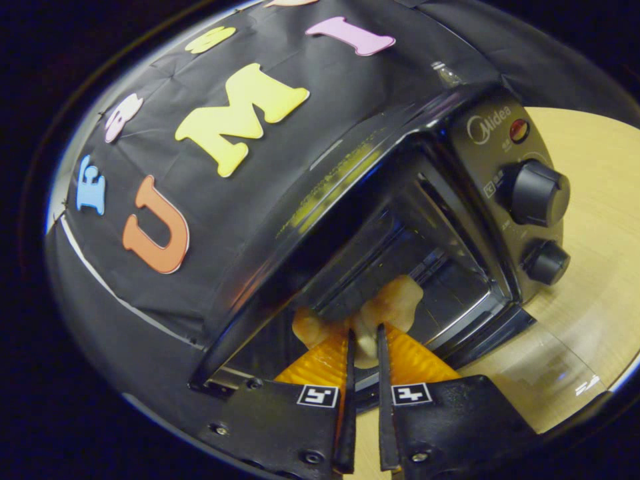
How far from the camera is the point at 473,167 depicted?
64mm

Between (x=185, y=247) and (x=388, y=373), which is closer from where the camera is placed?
(x=388, y=373)

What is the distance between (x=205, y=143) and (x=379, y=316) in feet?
2.047

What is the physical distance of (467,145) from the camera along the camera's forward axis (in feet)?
0.193

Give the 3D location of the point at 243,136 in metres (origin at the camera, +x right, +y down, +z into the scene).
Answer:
(-0.219, -0.307, 0.476)

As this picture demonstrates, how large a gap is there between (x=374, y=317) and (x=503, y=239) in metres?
0.103

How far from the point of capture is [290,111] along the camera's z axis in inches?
17.99

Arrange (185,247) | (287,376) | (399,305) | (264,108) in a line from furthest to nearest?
(185,247), (264,108), (399,305), (287,376)

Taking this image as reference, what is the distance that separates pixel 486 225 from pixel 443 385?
8.8 centimetres

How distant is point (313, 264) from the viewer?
0.262ft

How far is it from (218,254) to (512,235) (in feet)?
2.094

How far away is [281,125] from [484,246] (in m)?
0.544

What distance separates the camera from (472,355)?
0.413 feet

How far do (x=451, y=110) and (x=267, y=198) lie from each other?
51.9cm

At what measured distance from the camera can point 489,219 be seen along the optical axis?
0.077m

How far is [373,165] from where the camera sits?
0.223ft

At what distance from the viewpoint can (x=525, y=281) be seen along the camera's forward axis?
102 mm

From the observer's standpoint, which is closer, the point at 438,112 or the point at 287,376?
the point at 438,112

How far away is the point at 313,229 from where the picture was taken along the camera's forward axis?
0.075m

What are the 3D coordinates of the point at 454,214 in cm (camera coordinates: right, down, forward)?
(6.7, -1.6, 9.1)

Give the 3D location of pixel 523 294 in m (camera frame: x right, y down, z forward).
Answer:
(0.167, 0.053, 0.110)

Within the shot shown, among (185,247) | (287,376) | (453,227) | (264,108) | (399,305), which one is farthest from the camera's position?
(185,247)

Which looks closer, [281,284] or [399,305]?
[281,284]
